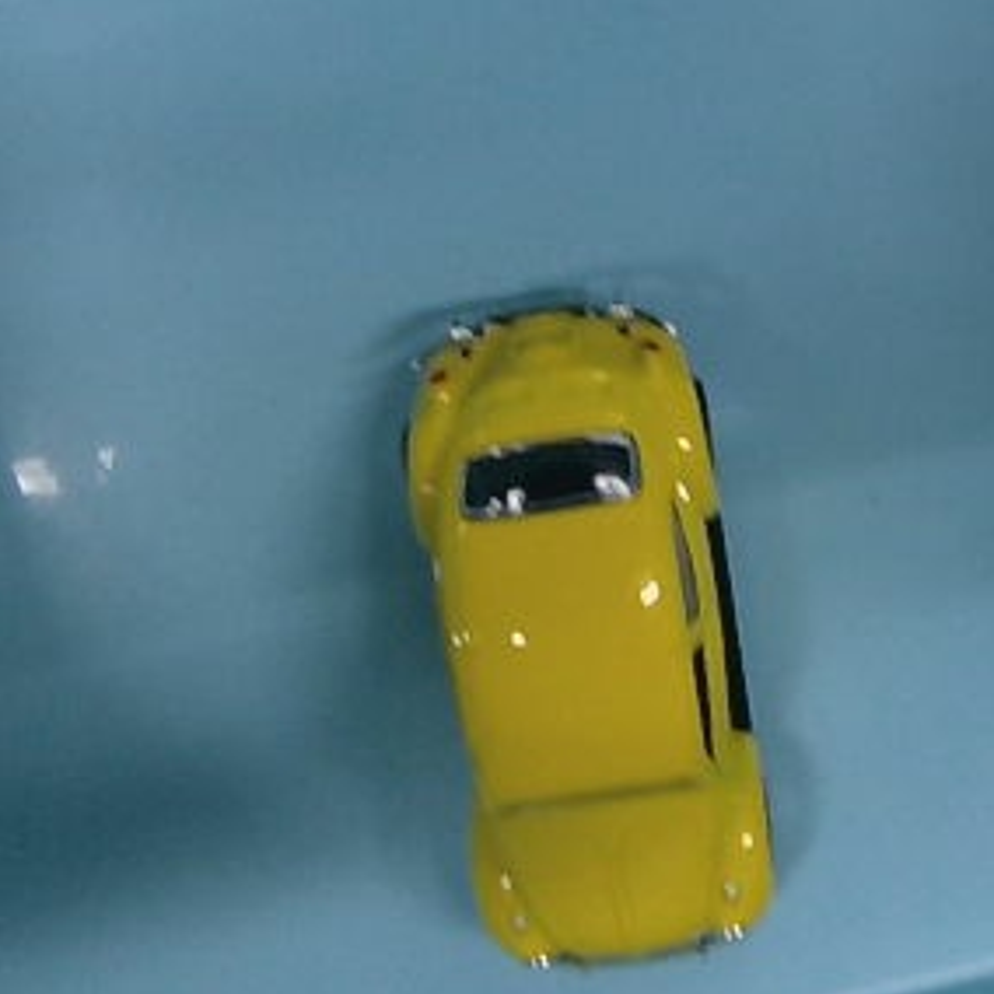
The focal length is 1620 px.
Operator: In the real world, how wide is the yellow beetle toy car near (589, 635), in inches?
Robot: About 1.7 inches.
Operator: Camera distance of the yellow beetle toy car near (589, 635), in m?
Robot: About 0.233 meters.
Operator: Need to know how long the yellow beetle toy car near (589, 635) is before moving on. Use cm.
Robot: About 10.1 centimeters.
